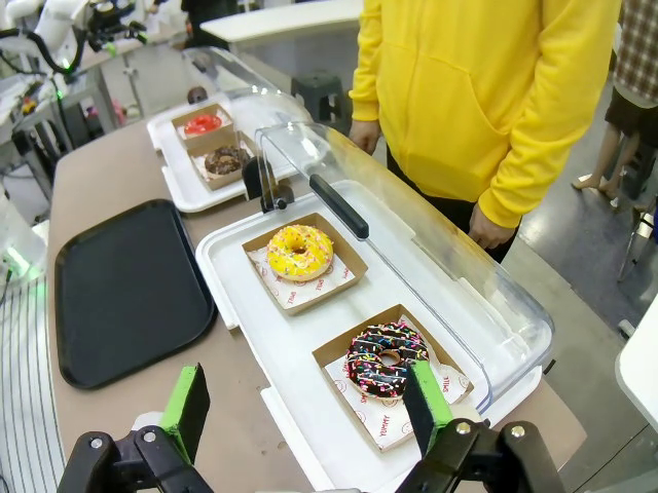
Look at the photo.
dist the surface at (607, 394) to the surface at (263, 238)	148 centimeters
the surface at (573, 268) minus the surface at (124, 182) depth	85 centimeters
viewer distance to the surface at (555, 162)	45 centimeters
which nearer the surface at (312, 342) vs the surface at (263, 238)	The surface at (312, 342)
